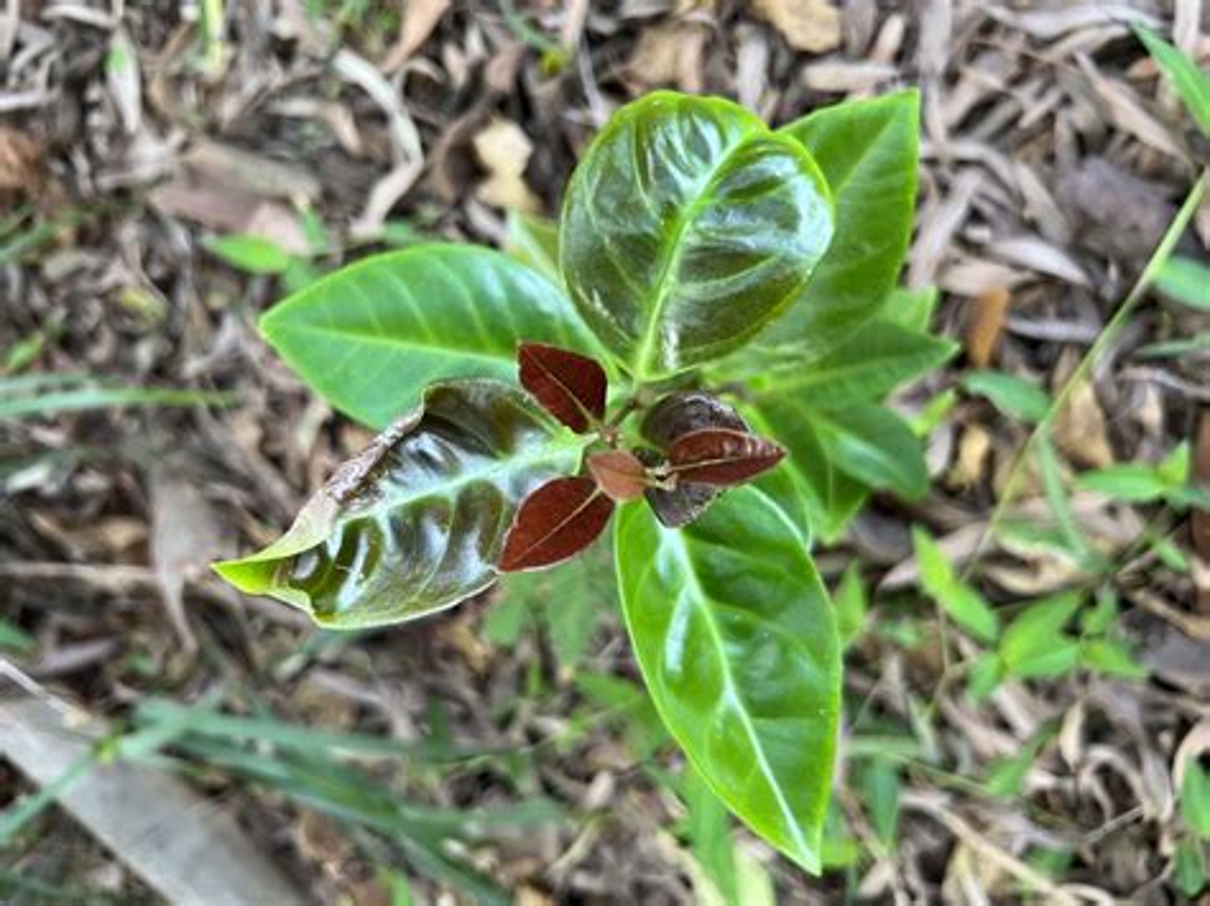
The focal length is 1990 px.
Question: Distance between pixel x=761, y=146 and pixel x=733, y=736 please
A. 150 millimeters
B. 93 millimeters
Answer: A. 150 millimeters

Question: How much distance separates the camera from the green leaf at x=739, y=657?
A. 853 millimeters
B. 321 millimeters
C. 524 millimeters
Answer: C. 524 millimeters

Question: Say the depth of the leaf with brown damage at x=414, y=511.
A. 488 millimeters
B. 173 millimeters
C. 291 millimeters
D. 103 millimeters
Answer: A. 488 millimeters

Question: Roughly how far is the green leaf at x=739, y=657 from pixel x=716, y=578 in the actual scene?
A. 48 millimeters
B. 24 millimeters
C. 12 millimeters
Answer: B. 24 millimeters

Question: Estimate the camera's range to the young plant.
A. 285 millimeters
B. 79 millimeters
C. 150 millimeters
D. 542 millimeters
Answer: D. 542 millimeters

Question: Which has the lower depth value, pixel x=716, y=578 or pixel x=897, y=766?
A. pixel x=897, y=766
B. pixel x=716, y=578
Answer: B. pixel x=716, y=578

